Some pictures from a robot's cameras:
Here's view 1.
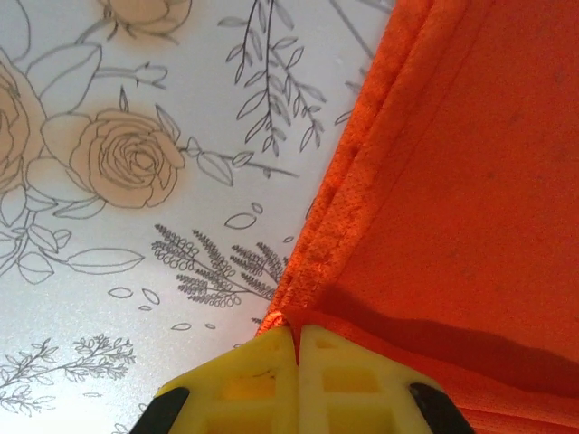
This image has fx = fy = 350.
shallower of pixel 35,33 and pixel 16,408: Pixel 35,33.
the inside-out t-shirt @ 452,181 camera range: 4.3 inches.
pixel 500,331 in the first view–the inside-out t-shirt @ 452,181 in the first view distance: 2.6 inches.
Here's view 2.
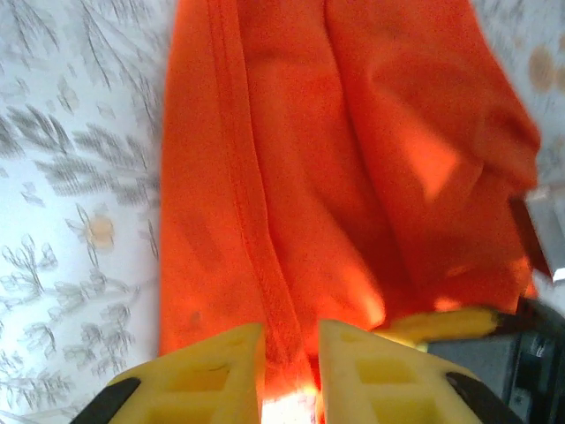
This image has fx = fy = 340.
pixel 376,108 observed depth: 8.6 inches.
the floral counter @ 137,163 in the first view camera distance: 3.7 inches.
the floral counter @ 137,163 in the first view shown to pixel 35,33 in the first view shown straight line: 1.4 inches.
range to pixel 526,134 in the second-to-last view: 4.2 inches.
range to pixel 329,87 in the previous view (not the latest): 3.8 inches.
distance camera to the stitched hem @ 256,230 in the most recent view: 7.1 inches.
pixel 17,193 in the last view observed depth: 6.5 inches.
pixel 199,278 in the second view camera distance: 7.1 inches.
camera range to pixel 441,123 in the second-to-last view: 4.0 inches.
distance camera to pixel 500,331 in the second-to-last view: 5.2 inches.
